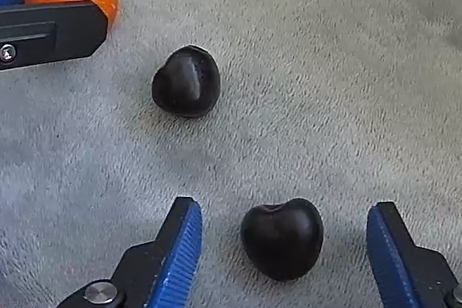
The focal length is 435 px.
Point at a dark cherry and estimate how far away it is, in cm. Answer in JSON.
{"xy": [280, 239], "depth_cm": 11.2}
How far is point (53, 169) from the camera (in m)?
0.133
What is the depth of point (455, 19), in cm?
16.8
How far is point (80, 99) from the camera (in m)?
0.145
